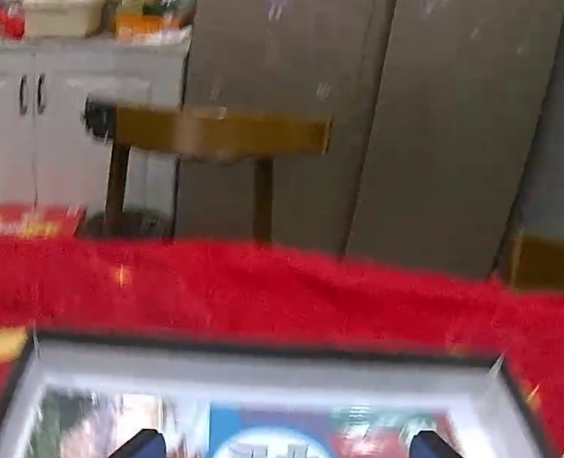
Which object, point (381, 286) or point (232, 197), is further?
point (232, 197)

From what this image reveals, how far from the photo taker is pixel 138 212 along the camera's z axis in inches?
69.69

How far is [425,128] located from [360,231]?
1.095 feet

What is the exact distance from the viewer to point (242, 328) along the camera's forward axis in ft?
1.395

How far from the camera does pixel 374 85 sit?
1.364 meters

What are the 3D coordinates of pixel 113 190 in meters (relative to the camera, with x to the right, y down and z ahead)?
(-0.355, -0.088, 1.147)

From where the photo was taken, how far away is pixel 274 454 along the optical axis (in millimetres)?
306

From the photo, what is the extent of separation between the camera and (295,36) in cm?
129.4

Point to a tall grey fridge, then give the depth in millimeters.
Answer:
[387, 27], 1304 millimeters

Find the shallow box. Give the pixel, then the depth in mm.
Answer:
(258, 357), 348 mm

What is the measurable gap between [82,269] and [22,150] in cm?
146.6

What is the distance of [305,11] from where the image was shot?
127.1 cm

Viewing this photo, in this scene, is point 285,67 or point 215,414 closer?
point 215,414

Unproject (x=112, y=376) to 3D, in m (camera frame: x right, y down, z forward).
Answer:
(-0.108, 0.091, 0.335)

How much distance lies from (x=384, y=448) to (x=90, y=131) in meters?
0.914

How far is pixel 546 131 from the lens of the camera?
147.2 centimetres

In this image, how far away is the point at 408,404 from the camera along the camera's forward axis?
0.355m

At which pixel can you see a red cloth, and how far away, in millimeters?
(215, 290), 464 millimeters

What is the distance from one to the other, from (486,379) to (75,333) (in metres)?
0.280

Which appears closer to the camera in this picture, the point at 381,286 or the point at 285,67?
the point at 381,286
